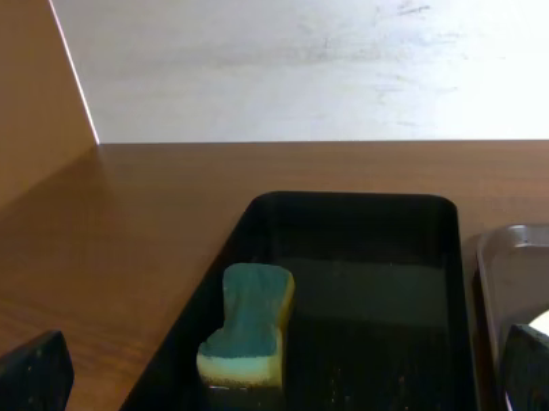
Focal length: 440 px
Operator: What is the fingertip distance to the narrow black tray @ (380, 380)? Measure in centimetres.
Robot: around 21.5 cm
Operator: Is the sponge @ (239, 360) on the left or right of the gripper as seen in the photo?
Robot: left
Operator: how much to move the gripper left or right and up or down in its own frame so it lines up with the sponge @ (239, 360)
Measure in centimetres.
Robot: 3.1 cm left, 14.1 cm down
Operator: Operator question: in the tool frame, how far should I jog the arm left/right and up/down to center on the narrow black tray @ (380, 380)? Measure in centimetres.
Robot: 5.9 cm right, 15.9 cm down
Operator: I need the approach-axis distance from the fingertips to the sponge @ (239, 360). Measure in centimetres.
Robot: around 13.1 cm
